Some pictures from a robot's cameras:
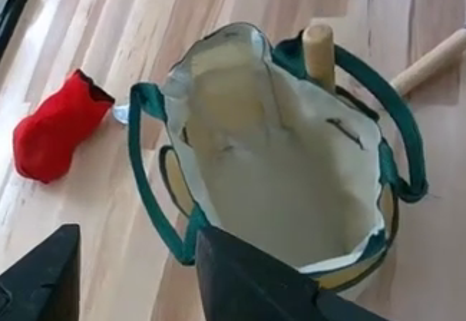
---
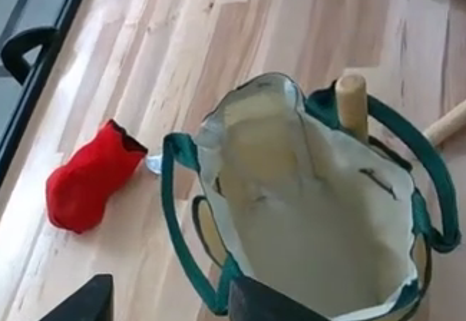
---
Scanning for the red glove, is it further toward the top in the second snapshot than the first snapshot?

no

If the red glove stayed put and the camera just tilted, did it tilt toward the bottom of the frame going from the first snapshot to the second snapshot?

no

